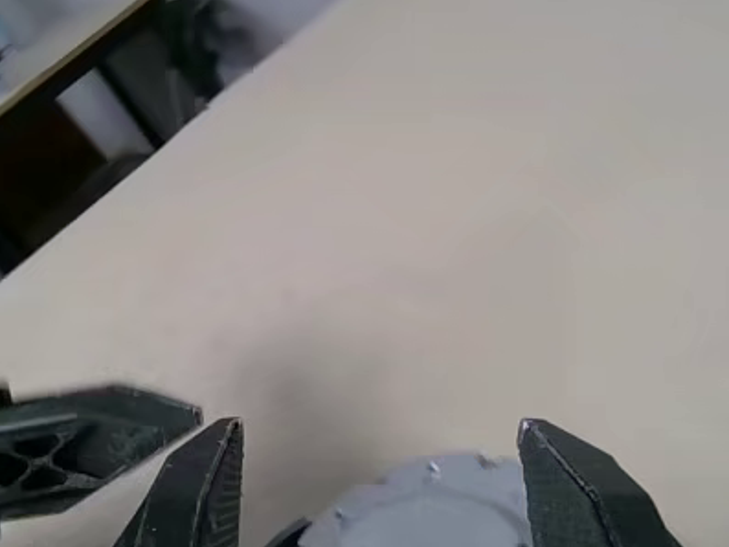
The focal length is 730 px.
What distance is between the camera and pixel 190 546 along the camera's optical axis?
6.9cm

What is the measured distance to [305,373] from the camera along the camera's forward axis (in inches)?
12.01

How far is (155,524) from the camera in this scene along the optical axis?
0.234 ft

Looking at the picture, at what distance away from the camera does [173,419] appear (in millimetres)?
164

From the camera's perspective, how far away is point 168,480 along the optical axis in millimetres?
78

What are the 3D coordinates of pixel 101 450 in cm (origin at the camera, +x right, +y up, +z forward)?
(-6.0, -4.1, 15.9)

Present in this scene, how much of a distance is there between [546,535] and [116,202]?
0.62 metres

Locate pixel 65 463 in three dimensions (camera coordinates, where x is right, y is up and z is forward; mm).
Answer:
(-69, -44, 159)

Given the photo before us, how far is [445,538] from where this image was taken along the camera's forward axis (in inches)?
5.92

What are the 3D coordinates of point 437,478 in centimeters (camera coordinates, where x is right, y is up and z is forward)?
(1.7, -4.9, 17.1)

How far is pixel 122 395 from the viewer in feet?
0.54

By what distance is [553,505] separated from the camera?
8.8cm

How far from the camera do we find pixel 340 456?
25.5cm
